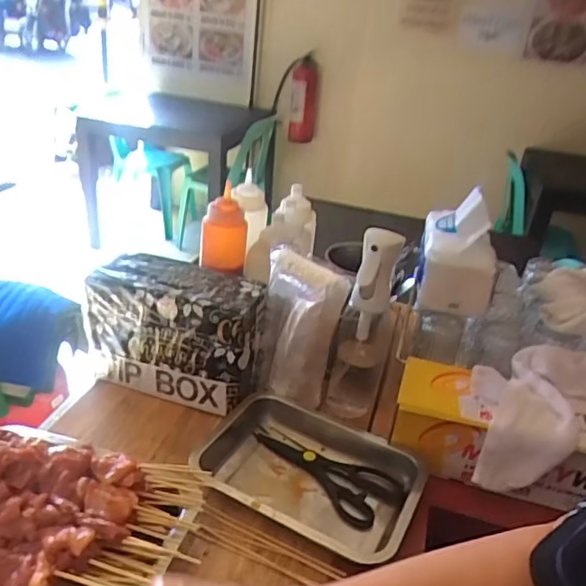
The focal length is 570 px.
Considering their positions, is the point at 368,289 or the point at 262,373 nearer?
the point at 368,289

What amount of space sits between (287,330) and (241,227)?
0.686 ft

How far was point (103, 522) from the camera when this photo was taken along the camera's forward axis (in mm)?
499

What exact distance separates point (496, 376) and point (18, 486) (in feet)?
1.782

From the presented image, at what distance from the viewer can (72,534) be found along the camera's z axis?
0.478 meters

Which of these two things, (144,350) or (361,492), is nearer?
(361,492)

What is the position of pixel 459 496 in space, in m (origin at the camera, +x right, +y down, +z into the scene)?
(0.206, 0.253, 0.710)

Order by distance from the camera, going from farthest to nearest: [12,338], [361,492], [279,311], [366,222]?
1. [366,222]
2. [12,338]
3. [279,311]
4. [361,492]

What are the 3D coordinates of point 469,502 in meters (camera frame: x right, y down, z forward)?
(0.218, 0.259, 0.707)

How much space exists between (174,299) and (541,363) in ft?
1.610

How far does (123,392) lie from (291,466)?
0.261 m

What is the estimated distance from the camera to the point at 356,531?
657 millimetres

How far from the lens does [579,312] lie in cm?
77.3

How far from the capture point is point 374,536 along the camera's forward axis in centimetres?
68.9

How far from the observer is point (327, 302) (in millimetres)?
737

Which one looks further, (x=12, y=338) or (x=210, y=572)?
(x=12, y=338)

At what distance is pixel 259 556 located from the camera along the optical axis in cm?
61.4

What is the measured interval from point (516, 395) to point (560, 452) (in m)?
0.079

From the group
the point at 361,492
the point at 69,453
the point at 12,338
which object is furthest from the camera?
the point at 12,338

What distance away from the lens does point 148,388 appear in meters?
0.807

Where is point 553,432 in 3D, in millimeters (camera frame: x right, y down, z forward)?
(307, 164, 672)

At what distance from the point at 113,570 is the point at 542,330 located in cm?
59.7

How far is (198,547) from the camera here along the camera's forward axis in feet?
2.022
